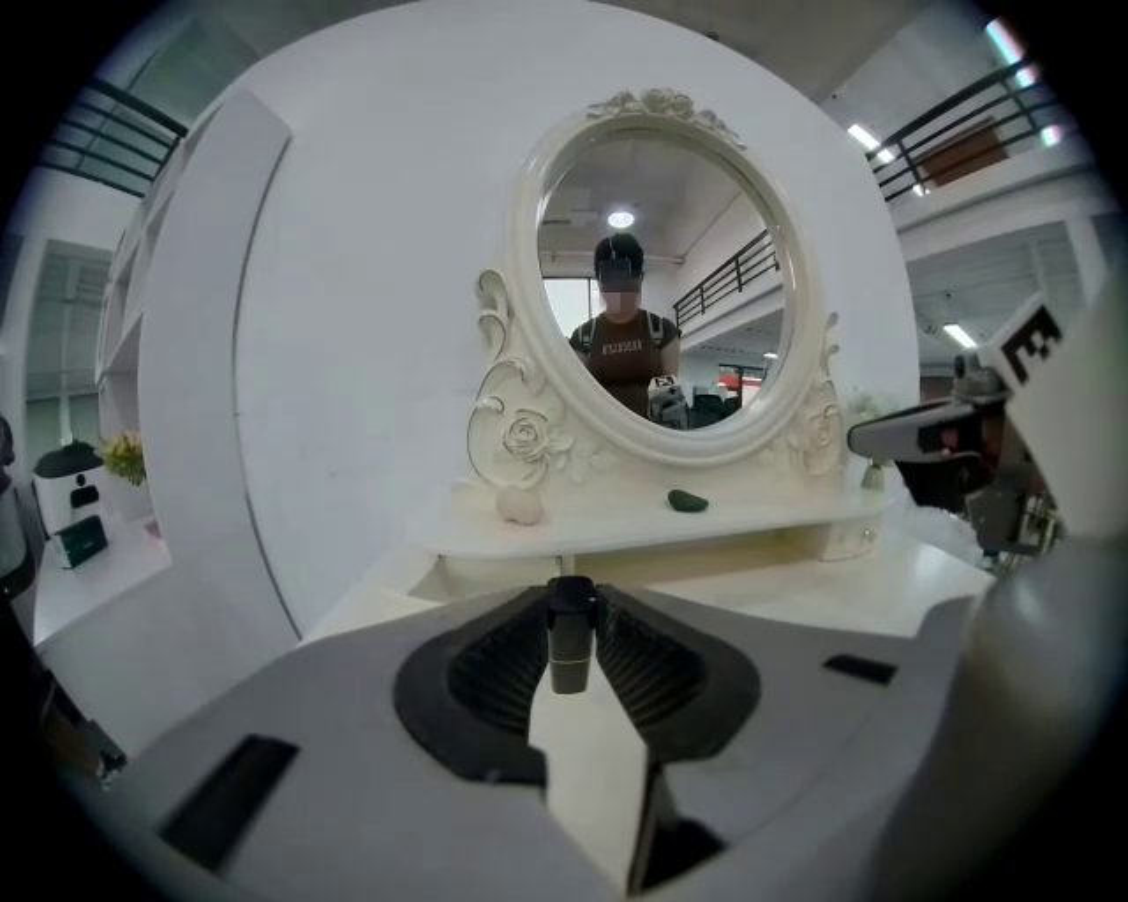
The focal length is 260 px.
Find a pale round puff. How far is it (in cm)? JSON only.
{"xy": [520, 504], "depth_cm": 29.3}
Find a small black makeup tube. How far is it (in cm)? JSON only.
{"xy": [570, 643], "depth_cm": 9.6}
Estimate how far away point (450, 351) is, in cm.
39.0
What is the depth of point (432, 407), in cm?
40.4
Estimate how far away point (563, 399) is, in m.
0.352
